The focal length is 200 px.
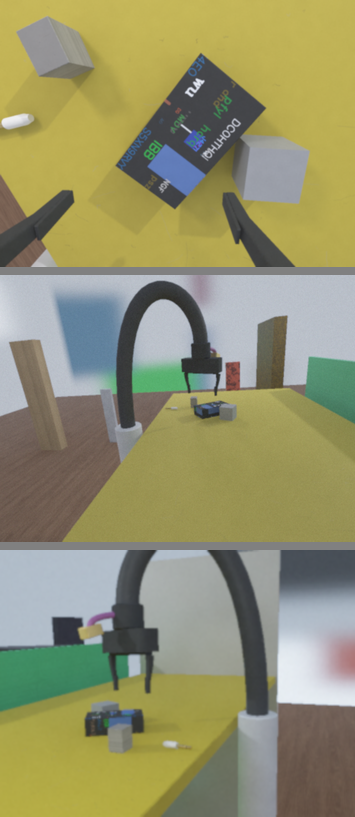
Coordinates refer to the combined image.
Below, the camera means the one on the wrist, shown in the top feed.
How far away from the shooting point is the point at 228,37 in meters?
0.187

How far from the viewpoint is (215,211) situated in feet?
0.753

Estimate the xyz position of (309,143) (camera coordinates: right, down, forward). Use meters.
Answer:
(0.138, 0.010, 0.206)

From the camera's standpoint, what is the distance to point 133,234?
24.3 centimetres

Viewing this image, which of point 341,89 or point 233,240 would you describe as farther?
point 233,240

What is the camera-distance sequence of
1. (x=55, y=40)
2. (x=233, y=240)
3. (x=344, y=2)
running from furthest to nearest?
(x=233, y=240), (x=344, y=2), (x=55, y=40)

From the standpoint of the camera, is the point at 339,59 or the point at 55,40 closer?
the point at 55,40

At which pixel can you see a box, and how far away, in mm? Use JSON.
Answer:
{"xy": [190, 132], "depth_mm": 171}

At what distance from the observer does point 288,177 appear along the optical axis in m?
0.165

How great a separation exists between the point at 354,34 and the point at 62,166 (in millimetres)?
326

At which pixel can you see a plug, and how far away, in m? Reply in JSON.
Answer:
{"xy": [16, 121], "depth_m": 0.205}

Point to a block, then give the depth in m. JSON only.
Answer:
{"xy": [269, 168], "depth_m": 0.165}

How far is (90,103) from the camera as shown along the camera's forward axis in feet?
0.686

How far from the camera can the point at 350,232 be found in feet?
0.741

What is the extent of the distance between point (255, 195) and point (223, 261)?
12.9cm

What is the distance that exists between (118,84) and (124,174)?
0.101m

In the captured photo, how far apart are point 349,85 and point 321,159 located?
7.8 cm

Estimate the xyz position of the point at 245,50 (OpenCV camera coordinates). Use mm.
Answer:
(65, -80, 189)

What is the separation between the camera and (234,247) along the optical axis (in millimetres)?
239

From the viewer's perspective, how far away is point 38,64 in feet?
0.522
